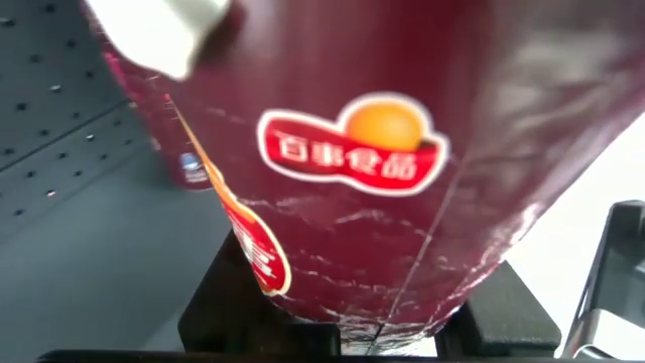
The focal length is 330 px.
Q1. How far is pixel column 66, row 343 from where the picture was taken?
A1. Approximately 0.224 m

